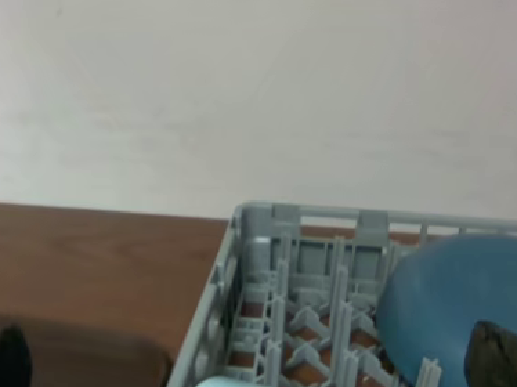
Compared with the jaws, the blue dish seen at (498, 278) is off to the right.
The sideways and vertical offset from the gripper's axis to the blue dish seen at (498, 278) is 20.4 cm to the right and 13.2 cm down.
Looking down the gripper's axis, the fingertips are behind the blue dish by 22.3 cm.
